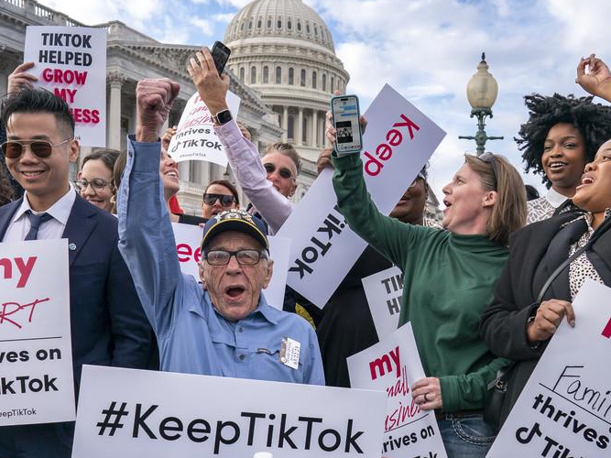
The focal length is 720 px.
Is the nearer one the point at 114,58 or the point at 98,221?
the point at 98,221

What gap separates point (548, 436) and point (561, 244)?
0.74 m

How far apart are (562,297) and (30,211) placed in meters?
2.18

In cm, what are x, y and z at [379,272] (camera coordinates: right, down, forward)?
(39, 23, 379)

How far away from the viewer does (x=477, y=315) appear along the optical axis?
3018 mm

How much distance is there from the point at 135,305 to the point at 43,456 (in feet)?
2.16

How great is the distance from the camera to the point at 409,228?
348 cm

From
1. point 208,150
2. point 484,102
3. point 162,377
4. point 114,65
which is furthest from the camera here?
point 114,65

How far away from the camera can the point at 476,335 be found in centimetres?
302

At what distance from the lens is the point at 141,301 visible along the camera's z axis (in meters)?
2.80

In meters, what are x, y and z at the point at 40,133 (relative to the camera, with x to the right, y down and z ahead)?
(-1.08, -0.39, 2.97)

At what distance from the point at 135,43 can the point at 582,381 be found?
1957 inches

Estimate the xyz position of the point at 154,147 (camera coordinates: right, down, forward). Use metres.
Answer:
(-0.58, -0.31, 2.77)

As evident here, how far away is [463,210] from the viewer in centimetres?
327

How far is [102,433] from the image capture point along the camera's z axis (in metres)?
2.53

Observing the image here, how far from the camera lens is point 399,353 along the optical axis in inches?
124

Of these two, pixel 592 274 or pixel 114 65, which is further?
pixel 114 65

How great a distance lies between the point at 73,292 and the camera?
281 cm

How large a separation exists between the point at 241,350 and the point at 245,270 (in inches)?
12.6

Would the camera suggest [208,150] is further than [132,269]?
Yes

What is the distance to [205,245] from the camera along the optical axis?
116 inches

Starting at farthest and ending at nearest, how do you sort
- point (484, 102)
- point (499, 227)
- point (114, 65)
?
1. point (114, 65)
2. point (484, 102)
3. point (499, 227)

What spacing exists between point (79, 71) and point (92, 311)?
8.31ft
